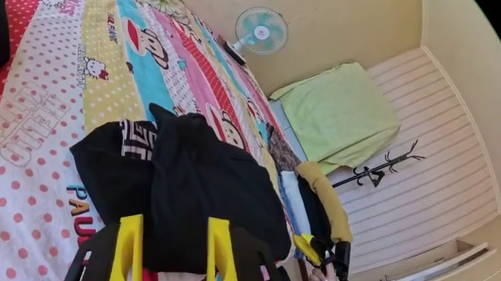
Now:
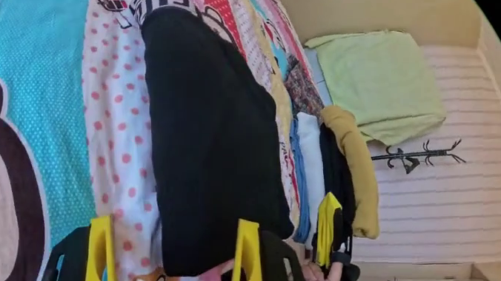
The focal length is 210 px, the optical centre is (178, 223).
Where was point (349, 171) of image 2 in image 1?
[321, 204]
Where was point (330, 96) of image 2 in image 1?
[297, 139]
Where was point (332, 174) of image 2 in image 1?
[311, 209]
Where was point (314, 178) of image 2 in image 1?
[300, 214]
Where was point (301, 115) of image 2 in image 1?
[283, 173]
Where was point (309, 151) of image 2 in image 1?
[293, 196]
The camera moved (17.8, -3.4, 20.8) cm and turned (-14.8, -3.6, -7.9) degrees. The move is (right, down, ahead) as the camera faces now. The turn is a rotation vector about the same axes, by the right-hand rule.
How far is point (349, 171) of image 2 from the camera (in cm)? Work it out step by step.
Same point in image 1: (321, 204)
Lens distortion: too large to triangulate
Depth ≈ 40.8 cm
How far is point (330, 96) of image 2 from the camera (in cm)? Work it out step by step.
Same point in image 1: (297, 139)
Lens distortion: too large to triangulate
Depth ≈ 141.1 cm
